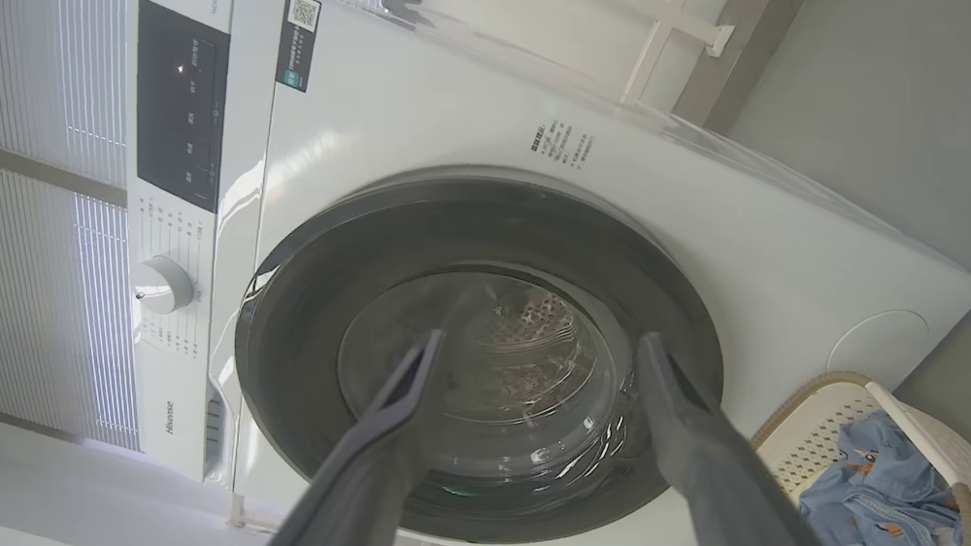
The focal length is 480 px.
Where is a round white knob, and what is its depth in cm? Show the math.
Pixel: (161, 286)
Endpoints: (152, 258), (172, 311)
Size in pixels = sqrt((172 - 152)^2 + (311 - 258)^2) = 57 px
Actual size ≈ 5.6 cm
Depth = focal length * actual size / size in pixels = 480 * 5.6 / 57 = 47.2 cm
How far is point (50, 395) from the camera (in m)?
1.772
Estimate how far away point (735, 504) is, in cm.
6.8
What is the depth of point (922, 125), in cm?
62.9
